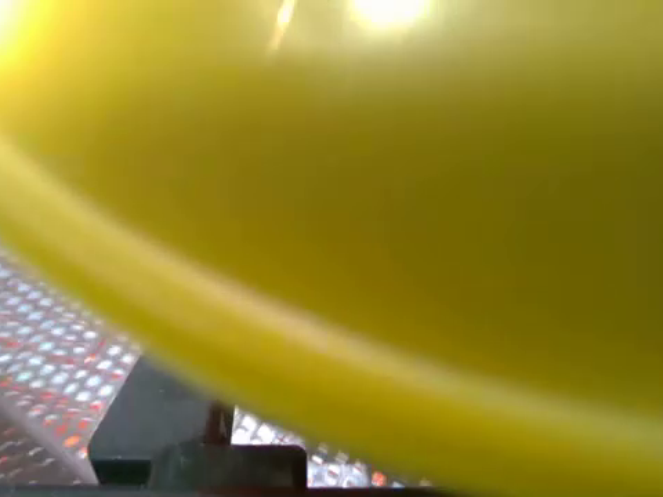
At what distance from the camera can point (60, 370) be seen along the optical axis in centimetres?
26.1

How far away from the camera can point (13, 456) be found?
22.0 cm

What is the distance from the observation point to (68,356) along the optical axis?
0.27 metres

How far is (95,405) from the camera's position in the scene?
25.1cm
